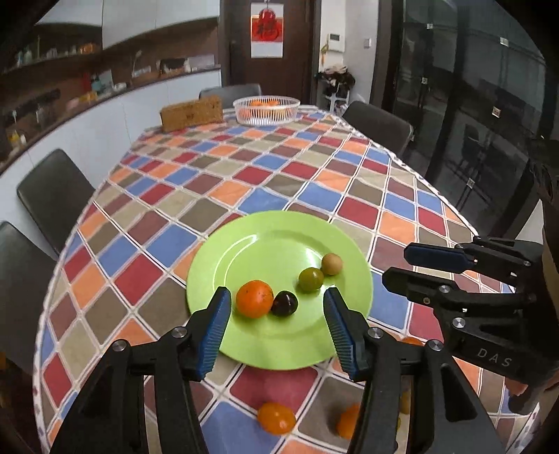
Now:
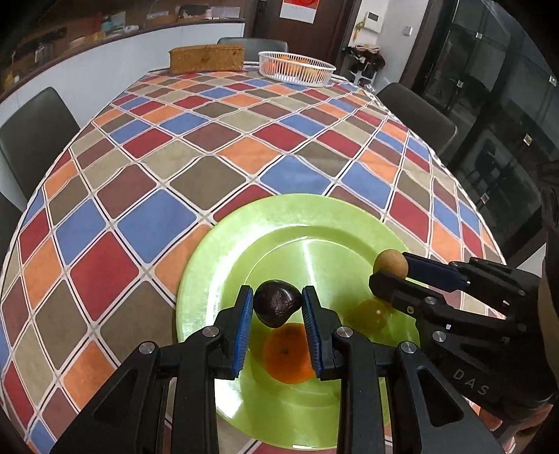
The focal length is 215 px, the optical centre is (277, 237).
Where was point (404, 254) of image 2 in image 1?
moved
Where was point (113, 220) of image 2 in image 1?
[142, 246]
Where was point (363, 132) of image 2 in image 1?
[323, 155]
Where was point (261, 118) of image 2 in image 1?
[238, 164]
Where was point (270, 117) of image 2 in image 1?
[246, 160]
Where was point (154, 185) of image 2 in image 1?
[167, 222]
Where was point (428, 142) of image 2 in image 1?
[389, 147]
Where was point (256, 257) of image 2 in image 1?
[234, 254]
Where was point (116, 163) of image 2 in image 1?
[136, 210]
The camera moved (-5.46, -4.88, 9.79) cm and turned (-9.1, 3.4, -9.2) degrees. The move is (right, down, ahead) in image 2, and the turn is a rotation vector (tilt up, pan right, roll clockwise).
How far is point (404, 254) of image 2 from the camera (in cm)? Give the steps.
Match in image 1: it moved, so can't triangulate
Estimated depth ≈ 14.3 cm
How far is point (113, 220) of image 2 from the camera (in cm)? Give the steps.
Match in image 1: (142, 246)
Lens distortion: too large to triangulate
Estimated depth ≈ 17.9 cm
